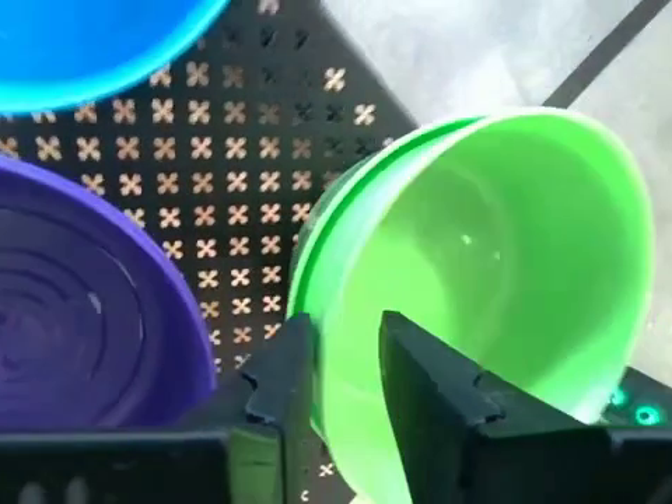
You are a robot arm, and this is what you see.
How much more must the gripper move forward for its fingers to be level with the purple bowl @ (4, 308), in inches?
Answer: 1.3 inches
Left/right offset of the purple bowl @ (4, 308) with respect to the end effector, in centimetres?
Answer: 10.8 centimetres left
